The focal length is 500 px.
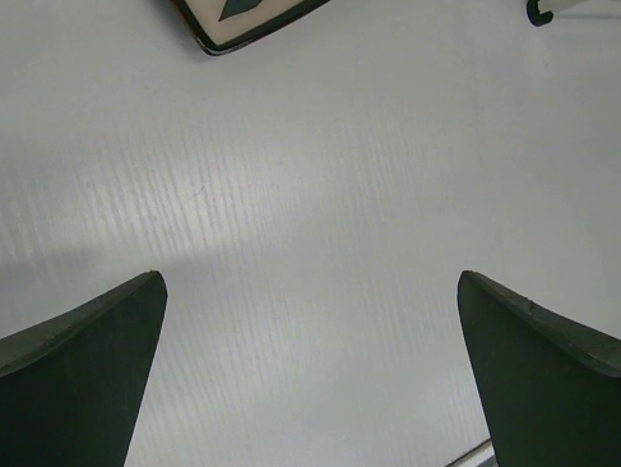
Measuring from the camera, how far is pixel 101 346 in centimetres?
10.7

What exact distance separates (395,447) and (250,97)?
23.6 centimetres

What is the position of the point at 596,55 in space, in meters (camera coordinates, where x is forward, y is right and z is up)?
(0.416, 0.243, 0.151)

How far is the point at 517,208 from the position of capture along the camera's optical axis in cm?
37.3

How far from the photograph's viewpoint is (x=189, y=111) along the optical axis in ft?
0.836

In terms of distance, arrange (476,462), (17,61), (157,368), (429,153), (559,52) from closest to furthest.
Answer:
(17,61)
(157,368)
(429,153)
(476,462)
(559,52)

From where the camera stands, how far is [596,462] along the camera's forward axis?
77 mm

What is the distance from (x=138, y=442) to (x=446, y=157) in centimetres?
25.3

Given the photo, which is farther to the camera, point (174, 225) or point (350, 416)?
point (350, 416)

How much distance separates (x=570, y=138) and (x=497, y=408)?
351 mm

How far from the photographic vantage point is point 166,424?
0.837 ft

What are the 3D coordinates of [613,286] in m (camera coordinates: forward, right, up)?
(0.436, 0.268, -0.047)

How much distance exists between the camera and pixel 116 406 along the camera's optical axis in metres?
0.116

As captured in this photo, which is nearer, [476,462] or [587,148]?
[476,462]

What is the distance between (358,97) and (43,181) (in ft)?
0.587

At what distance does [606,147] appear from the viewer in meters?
0.426

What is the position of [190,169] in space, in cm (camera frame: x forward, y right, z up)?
(25.6, -6.1, 3.3)

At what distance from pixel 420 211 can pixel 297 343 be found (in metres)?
0.118

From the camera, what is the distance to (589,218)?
0.416 meters

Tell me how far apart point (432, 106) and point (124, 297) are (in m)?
0.265

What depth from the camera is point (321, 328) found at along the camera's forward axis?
0.971 ft

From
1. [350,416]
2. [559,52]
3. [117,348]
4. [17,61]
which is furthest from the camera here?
[559,52]

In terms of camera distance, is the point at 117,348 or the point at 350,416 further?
the point at 350,416
